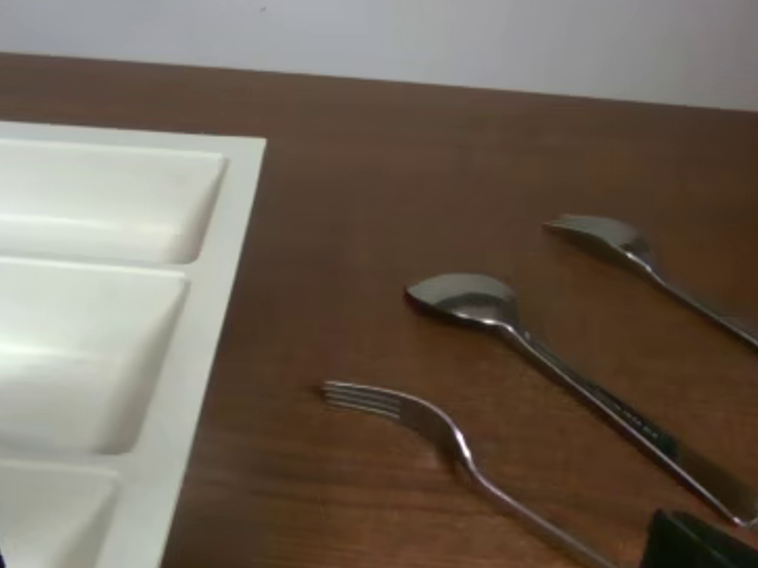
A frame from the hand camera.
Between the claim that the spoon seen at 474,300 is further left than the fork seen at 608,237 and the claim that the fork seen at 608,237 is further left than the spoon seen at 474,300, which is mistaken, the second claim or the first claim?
the second claim
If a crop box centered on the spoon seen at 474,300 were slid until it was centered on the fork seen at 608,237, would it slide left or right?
right
